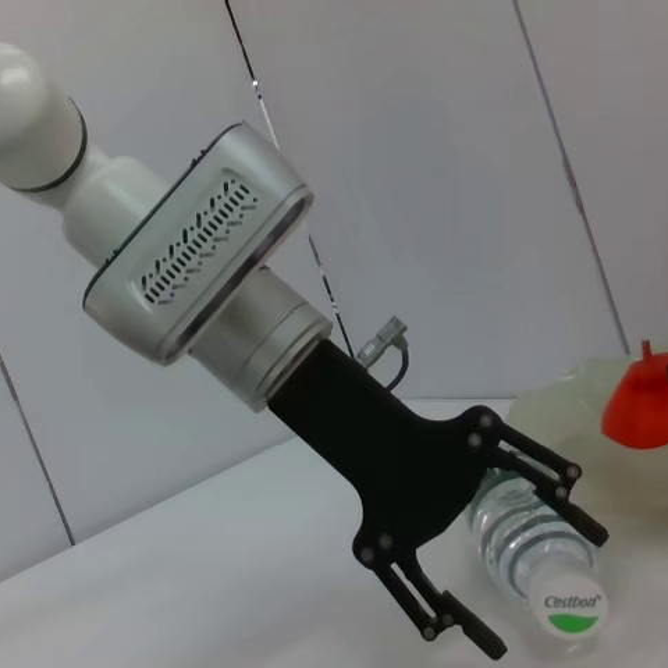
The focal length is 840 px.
Q: Based on the image, is the white cap @ (568, 599) less than 2.5 inches across?
A. No B. Yes
A: B. Yes
Q: From the white cap @ (568, 599), in which camera directions and by how much does the bottle @ (540, 562) lie? Left/right, up/down, forward/back please. Use inches.
A: Left by 0.2 inches, up by 0.4 inches, forward by 0.8 inches
